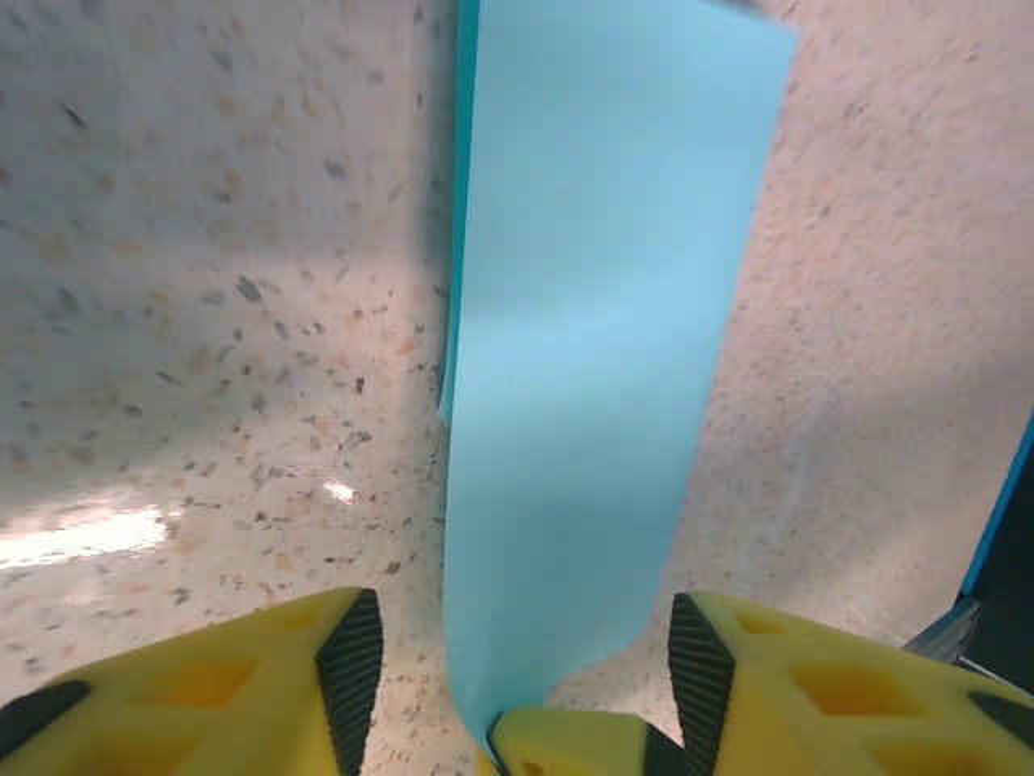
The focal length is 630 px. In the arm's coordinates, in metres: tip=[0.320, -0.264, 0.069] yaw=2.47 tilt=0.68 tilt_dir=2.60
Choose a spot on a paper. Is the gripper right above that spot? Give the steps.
Paper: pixel (626, 113)
Spot straight below the gripper: (358, 466)
Error right in the picture ≈ 0.072 m
Error up in the picture ≈ 0.070 m
Picture right, in the arm's axes = (cos(yaw), sin(yaw)) = (cos(2.47), sin(2.47)) = (-0.783, 0.622)
Picture up, in the arm's axes = (-sin(yaw), cos(yaw)) = (-0.622, -0.783)
Move = error right × picture right + error up × picture up = 0.072 × (-0.783, 0.622) + 0.070 × (-0.622, -0.783) = (-0.100, -0.010) m
Goal = tip + move = (0.320, -0.264) + (-0.100, -0.010) = (0.220, -0.274) m
Length of the move = √((-0.100)² + (-0.010)²) = 0.100 m
Lined up (within 0.02 m)? 0.100 ≥ 0.02, so no
